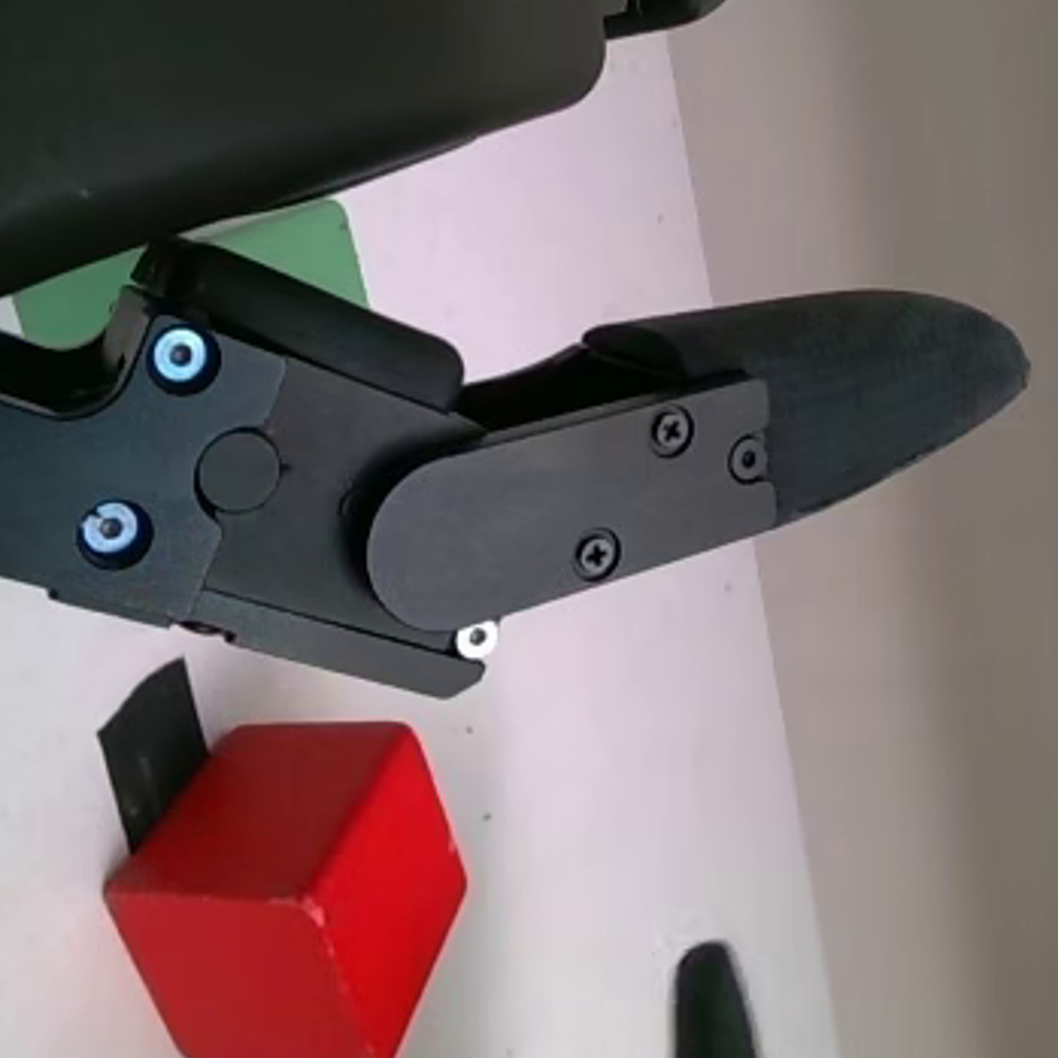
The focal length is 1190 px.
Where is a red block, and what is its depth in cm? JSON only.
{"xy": [286, 907], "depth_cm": 20.8}
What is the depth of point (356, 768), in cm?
23.4
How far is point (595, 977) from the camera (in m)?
0.443
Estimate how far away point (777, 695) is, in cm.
78.0
